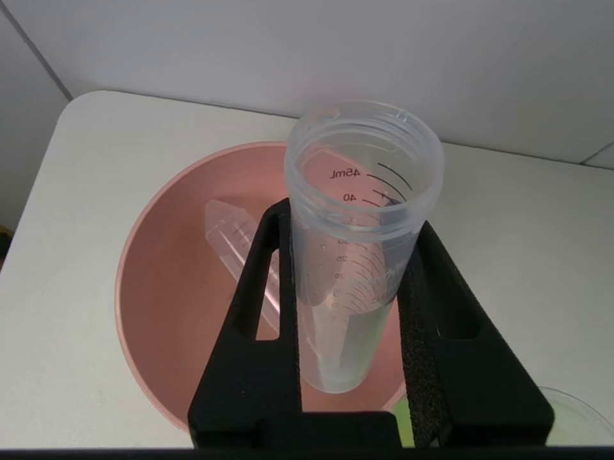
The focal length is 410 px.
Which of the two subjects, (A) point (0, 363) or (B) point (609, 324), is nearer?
(A) point (0, 363)

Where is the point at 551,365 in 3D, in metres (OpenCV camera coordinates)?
(0.165, 0.091, 0.276)

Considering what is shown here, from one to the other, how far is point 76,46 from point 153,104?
0.199ft

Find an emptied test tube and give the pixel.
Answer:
(359, 223)

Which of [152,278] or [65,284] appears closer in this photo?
[152,278]

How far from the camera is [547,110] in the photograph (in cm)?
26.9

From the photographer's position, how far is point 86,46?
260 millimetres

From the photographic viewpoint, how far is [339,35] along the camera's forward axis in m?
0.23

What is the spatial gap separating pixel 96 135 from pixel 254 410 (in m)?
0.29

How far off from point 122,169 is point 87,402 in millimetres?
153

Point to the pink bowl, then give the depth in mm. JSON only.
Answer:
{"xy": [171, 301], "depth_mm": 227}

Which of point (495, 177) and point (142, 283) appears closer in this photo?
point (142, 283)

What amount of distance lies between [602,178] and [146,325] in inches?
13.70

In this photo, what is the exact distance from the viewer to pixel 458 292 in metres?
0.09

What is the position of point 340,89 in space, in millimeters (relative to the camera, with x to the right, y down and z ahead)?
(22, -94, 274)

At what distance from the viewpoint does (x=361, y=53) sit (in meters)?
0.24

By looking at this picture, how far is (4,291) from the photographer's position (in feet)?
0.86

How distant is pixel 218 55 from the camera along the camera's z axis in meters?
0.26

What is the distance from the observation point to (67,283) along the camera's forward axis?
267 mm
